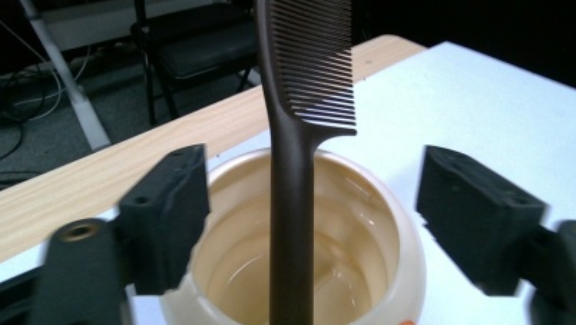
| the comb at (293, 172) camera range (centimeters) | 9.9 |
| farther object (the pot at (397, 272) | the point at (7, 153)) | point at (7, 153) |
| nearer to lens (the point at (26, 83) / the point at (63, 35)) | point at (63, 35) |
| the point at (116, 123) distance to camera (centimeters) | 132.1 |
| lens-to-point at (558, 271) distance (centimeters) | 6.1 |
| the point at (386, 319)-to-point at (131, 78) depth gap (centimeters) | 148.9 |
| Distance (the comb at (293, 172), the point at (131, 78)) (centimeters) | 173.7 |
| the pot at (397, 272) / the point at (116, 123) distance (centimeters) | 145.0 |
